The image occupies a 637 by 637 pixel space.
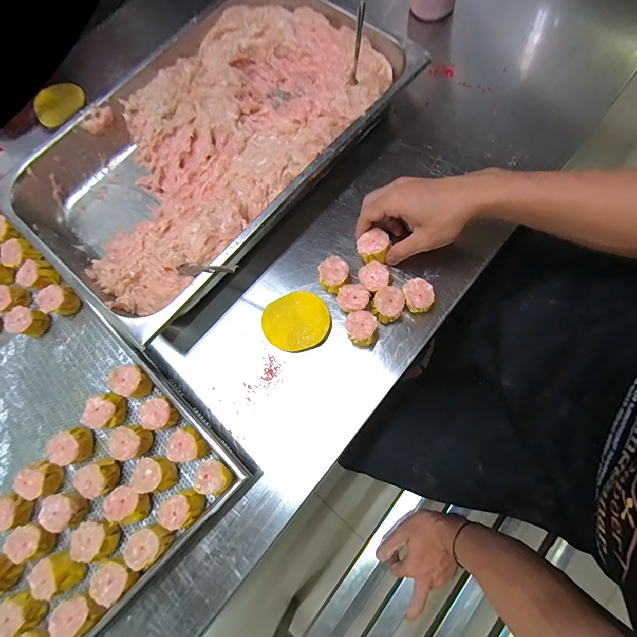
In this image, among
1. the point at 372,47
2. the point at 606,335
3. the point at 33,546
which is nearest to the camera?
the point at 606,335

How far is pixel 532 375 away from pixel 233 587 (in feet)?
1.36

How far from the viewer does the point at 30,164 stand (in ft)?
1.64

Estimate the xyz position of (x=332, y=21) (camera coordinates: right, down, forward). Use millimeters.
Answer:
(23, -439, 528)

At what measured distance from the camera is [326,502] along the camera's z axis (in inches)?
44.70

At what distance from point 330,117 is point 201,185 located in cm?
19.7

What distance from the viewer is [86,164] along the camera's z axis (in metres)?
0.54

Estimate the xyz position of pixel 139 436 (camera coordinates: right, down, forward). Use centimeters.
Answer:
(-19.7, 13.3, 40.4)

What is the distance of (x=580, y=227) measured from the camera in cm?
32.6

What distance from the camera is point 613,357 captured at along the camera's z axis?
33.7 centimetres

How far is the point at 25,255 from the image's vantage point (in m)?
0.49

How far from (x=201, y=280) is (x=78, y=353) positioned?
20.6 cm

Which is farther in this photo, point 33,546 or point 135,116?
point 135,116

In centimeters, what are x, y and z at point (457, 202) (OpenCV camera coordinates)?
(14.6, -12.0, 35.5)

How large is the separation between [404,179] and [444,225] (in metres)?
0.07

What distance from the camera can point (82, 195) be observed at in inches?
21.67

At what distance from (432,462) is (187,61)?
67.5 centimetres

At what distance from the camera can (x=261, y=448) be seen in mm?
412

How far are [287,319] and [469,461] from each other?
0.30 meters

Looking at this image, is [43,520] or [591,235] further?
[43,520]

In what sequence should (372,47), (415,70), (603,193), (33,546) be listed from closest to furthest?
(603,193), (33,546), (415,70), (372,47)

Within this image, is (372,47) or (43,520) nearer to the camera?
(43,520)

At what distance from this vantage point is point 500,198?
1.106 feet
